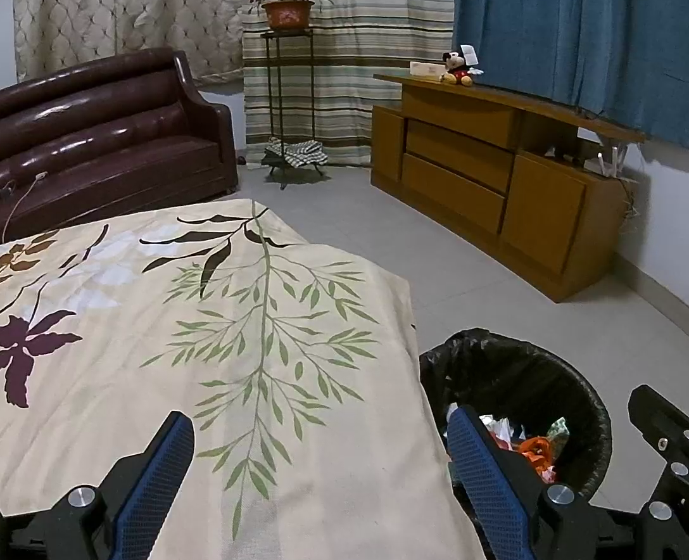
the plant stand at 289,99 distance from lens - 2276mm
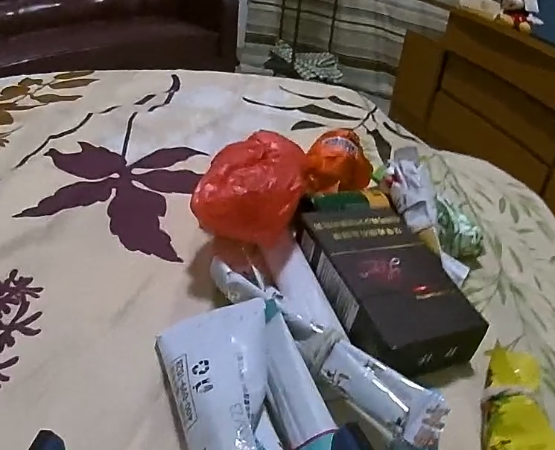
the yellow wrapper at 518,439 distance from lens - 136mm
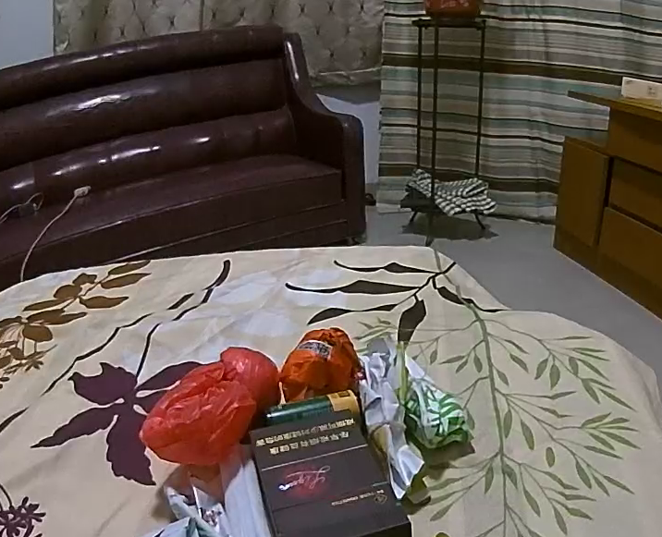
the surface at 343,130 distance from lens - 2220mm
